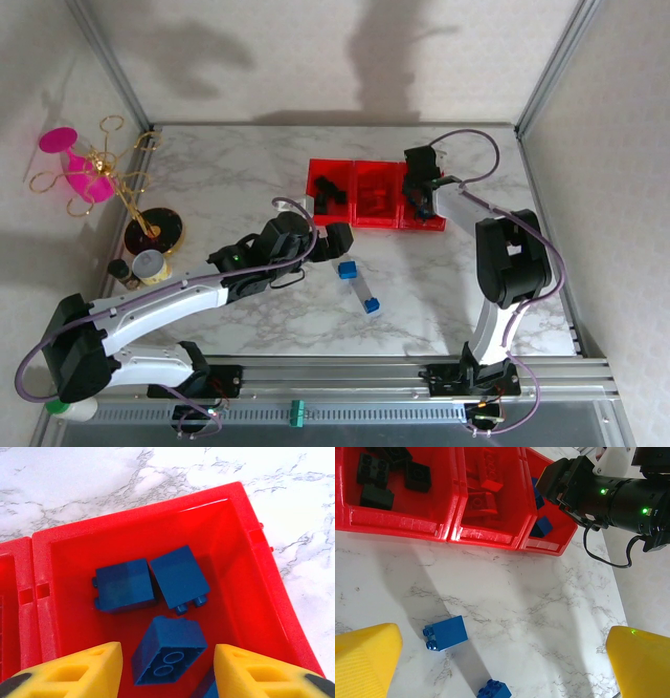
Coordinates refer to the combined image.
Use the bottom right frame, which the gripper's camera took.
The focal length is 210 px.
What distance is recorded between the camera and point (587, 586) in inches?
19.50

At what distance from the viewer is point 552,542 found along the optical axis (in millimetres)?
389

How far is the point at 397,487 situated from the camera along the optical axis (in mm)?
279

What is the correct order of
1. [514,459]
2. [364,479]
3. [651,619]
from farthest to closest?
[651,619], [514,459], [364,479]

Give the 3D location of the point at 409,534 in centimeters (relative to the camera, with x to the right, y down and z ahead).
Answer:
(-11.1, -4.5, 24.5)

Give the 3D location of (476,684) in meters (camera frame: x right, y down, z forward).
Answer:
(-0.034, 0.153, 0.276)

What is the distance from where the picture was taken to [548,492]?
293 mm

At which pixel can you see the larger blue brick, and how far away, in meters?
[446,632], 0.240 meters

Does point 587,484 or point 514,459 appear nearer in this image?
point 587,484

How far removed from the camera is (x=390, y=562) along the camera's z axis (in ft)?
0.832

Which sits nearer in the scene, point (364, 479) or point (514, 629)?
point (364, 479)

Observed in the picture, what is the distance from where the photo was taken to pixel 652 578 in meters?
0.560

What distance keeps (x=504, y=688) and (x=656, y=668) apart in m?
0.237

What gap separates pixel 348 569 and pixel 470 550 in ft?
0.528

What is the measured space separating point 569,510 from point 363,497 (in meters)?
0.254

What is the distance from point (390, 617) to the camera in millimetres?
238

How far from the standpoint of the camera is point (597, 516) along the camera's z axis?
0.256 metres

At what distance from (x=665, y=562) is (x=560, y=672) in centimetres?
42.1
